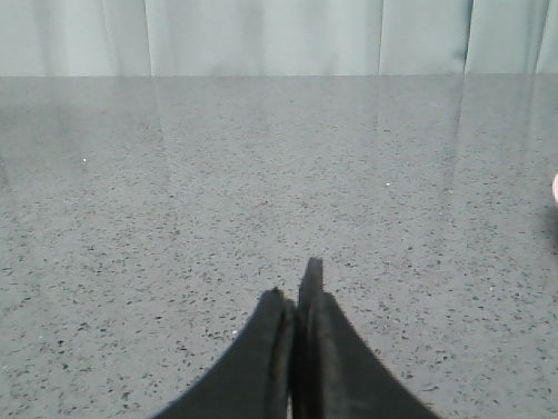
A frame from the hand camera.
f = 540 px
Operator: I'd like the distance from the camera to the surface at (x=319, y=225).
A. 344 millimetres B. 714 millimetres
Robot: A
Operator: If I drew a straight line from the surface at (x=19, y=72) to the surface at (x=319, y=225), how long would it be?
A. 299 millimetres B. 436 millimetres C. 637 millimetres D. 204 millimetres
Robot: C
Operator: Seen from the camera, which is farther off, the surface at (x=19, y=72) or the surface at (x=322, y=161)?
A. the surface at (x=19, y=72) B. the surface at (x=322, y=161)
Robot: A
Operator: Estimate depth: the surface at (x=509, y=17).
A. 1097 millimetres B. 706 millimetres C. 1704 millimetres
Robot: B
